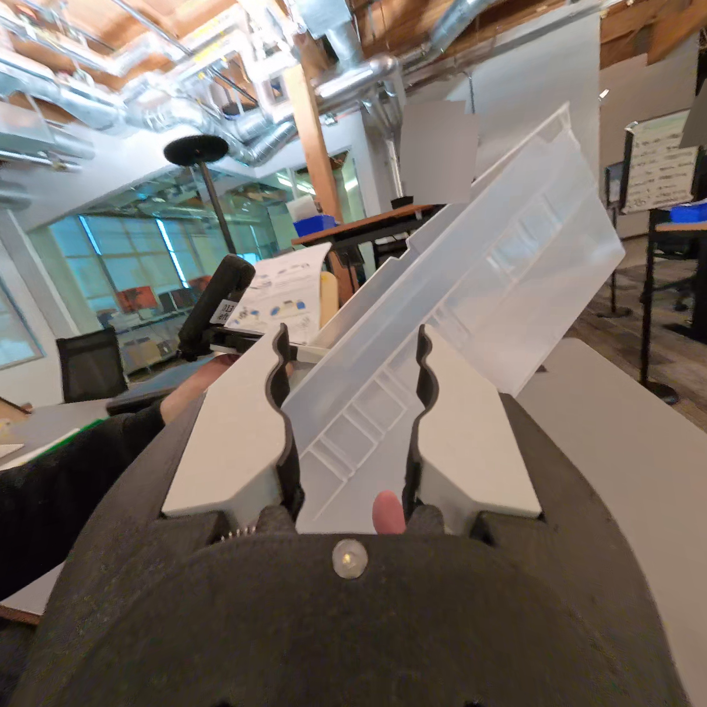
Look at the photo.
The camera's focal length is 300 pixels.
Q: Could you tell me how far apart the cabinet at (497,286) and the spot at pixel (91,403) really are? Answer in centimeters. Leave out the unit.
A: 179.0
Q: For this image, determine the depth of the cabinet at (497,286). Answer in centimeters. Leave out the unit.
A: 17.9
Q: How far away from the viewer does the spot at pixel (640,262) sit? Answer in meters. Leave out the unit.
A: 4.102
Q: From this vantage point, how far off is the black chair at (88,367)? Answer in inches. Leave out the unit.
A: 65.1
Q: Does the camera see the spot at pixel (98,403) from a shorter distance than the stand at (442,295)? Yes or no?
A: no
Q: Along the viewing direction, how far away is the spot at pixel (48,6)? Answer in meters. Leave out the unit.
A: 2.334
